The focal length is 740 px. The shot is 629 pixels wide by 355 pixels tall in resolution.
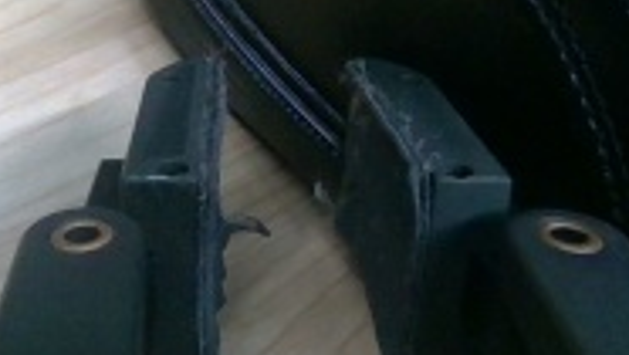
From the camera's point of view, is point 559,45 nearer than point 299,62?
Yes

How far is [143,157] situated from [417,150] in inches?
1.16

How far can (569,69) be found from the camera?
0.288 feet

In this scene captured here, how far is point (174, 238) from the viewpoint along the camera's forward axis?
7.5 cm

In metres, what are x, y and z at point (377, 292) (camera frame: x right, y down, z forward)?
(0.007, 0.013, 0.089)

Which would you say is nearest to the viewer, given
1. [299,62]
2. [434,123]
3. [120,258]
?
[120,258]

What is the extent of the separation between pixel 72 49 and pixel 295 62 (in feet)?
0.142

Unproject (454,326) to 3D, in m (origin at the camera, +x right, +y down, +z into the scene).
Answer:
(0.014, 0.015, 0.082)

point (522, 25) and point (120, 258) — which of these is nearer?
point (120, 258)

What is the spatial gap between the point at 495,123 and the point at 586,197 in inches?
0.53

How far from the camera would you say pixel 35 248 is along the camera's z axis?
0.066 m

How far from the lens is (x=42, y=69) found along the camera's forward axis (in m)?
0.122

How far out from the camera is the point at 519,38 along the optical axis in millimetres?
89

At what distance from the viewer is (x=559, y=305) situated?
0.215ft

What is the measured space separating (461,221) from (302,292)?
0.178 feet

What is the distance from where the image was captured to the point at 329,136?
108 millimetres

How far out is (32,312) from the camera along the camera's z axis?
2.33 inches

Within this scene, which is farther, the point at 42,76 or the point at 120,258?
the point at 42,76

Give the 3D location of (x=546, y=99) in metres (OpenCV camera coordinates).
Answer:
(0.027, -0.010, 0.091)

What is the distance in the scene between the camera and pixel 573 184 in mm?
94

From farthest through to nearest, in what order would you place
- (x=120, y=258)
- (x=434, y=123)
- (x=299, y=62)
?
(x=299, y=62) > (x=434, y=123) > (x=120, y=258)

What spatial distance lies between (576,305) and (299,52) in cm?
5.7
